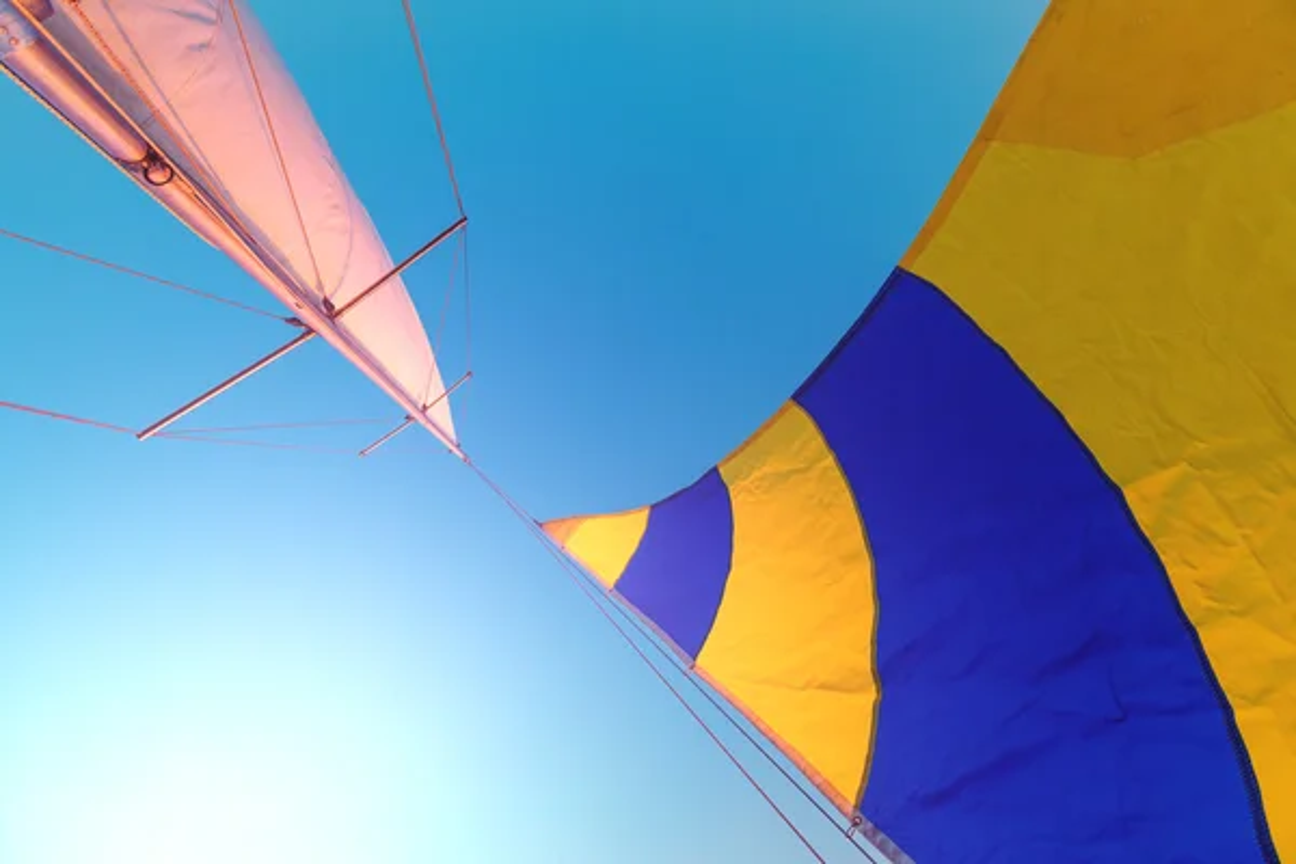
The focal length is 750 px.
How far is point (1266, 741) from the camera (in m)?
2.993
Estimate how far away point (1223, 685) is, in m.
3.121
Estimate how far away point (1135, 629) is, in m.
3.380
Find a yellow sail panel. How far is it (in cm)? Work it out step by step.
Location: (802, 605)
Opposite edges: (780, 411), (845, 808)
Span in pixels = √((845 − 780)² + (808 − 411)²) = 402 px
Real span ≈ 262.1 cm
Distance = focal length × real span ÷ span in pixels = 750 × 262.1 ÷ 402 = 489.0 cm
